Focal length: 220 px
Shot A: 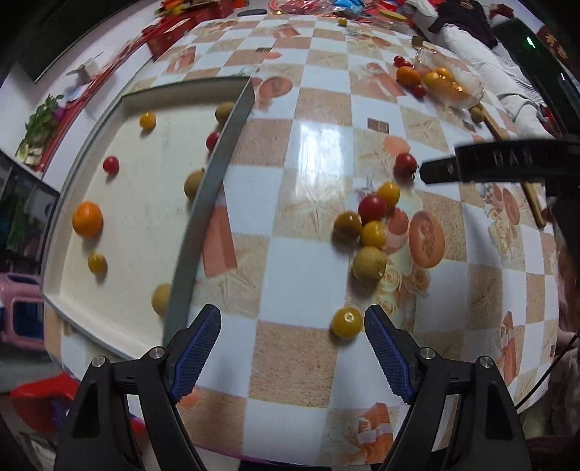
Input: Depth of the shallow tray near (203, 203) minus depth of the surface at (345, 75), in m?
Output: -0.074
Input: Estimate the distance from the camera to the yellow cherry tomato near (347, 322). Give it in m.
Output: 0.144
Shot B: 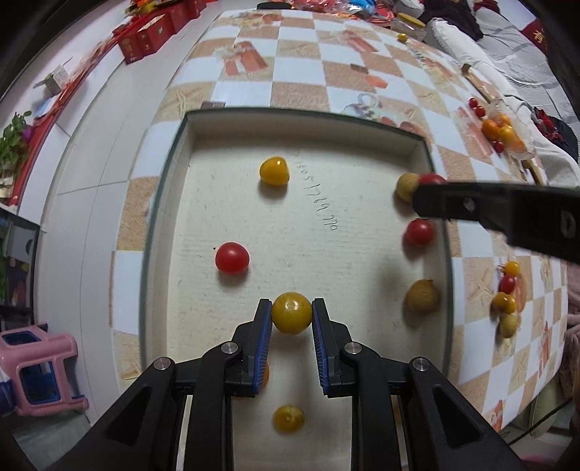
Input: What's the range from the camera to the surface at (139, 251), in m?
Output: 0.147
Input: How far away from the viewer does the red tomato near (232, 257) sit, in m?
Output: 0.135
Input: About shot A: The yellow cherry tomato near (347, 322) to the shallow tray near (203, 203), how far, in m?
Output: 0.139
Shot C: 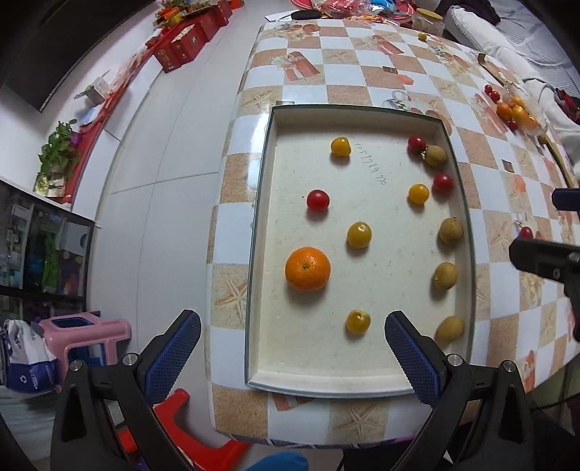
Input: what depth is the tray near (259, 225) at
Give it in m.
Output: 0.204
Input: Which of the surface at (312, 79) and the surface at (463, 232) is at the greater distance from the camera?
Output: surface at (312, 79)
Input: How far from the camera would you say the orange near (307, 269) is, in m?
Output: 0.179
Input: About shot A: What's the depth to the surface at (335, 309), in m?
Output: 0.164
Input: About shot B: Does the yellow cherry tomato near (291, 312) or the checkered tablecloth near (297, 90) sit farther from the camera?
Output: checkered tablecloth
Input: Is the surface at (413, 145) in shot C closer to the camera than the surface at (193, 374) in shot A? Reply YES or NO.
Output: NO.
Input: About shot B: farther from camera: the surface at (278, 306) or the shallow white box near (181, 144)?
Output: shallow white box near (181, 144)
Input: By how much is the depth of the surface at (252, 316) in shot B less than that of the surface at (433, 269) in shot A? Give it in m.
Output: 0.024
